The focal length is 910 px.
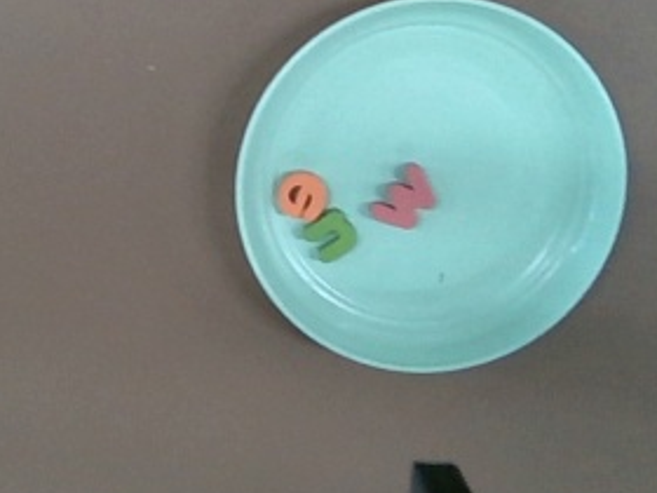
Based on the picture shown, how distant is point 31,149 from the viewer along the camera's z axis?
47.3 cm

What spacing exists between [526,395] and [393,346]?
0.287ft

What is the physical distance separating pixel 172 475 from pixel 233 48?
25.0 centimetres

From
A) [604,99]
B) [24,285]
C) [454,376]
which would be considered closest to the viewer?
[604,99]

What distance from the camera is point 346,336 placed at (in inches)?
19.72

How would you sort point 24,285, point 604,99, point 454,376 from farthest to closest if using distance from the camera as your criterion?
1. point 454,376
2. point 24,285
3. point 604,99

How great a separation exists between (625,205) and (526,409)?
12.7 cm

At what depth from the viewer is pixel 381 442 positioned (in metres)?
0.540

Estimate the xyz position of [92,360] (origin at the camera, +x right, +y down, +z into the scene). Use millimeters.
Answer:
(-134, 64, 511)

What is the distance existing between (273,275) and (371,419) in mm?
110

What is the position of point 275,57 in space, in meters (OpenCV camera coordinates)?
(-0.028, -0.099, 0.471)

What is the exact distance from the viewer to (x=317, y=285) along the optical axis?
1.642 feet

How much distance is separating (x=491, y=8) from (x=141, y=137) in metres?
0.191

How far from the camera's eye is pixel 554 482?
0.557m

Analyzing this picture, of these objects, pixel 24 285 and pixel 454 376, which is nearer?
pixel 24 285

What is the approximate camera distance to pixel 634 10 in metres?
0.482

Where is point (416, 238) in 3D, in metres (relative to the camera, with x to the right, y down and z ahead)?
(0.046, -0.005, 0.503)

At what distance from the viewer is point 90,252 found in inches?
19.40

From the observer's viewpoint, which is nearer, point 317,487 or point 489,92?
point 489,92

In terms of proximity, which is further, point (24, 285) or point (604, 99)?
point (24, 285)

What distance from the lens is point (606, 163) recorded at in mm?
481

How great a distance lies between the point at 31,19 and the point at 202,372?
21.7 centimetres

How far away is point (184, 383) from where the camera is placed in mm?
520
